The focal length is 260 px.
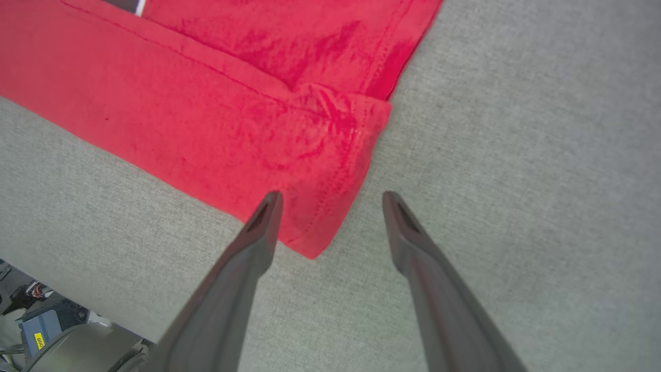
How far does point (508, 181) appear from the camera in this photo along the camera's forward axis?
0.132 metres

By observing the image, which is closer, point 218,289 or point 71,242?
point 218,289

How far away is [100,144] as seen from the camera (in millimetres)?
145

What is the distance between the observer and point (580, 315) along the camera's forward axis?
14.0 centimetres

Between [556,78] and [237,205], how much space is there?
0.183 m

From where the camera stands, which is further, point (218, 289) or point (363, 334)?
point (363, 334)

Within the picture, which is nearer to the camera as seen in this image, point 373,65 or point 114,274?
point 373,65

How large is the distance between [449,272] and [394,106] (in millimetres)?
88

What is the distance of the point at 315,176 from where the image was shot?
0.133 metres

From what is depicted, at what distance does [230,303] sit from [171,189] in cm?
11.1

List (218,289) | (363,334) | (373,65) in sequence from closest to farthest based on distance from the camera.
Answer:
(218,289) → (373,65) → (363,334)

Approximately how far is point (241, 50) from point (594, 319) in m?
0.253

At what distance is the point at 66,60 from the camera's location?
0.137 meters

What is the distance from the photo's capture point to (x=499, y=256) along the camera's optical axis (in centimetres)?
13.7

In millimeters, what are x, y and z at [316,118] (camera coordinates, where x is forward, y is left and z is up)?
(128, 6, 33)

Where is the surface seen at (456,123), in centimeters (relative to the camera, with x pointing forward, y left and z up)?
(13.0, -6.6, 3.0)

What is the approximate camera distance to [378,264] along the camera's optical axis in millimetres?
143

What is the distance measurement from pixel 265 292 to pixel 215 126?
0.332 ft

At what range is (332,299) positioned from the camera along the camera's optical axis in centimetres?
14.9

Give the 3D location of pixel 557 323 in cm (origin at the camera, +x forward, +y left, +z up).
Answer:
(14.2, -13.6, -8.4)

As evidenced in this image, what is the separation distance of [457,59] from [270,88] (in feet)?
0.316

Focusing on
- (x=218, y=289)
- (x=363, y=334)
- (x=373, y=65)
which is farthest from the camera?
(x=363, y=334)

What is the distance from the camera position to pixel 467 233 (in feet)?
0.449
